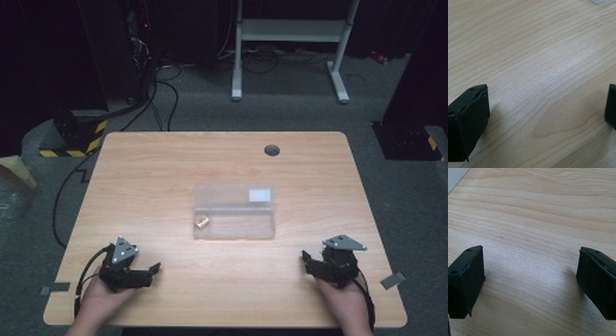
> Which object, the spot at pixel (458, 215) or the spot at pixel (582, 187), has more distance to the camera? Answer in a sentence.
I'd go with the spot at pixel (582, 187).
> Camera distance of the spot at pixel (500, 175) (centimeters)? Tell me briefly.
Maybe 15.7 centimetres.
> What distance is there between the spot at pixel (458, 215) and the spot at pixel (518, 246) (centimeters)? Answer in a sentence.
My estimate is 6.1 centimetres.
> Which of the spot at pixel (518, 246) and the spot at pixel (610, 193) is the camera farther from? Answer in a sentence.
The spot at pixel (610, 193) is more distant.
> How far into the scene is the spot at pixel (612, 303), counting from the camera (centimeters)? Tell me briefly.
Depth: 7.1 centimetres.
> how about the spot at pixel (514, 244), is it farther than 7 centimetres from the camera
yes
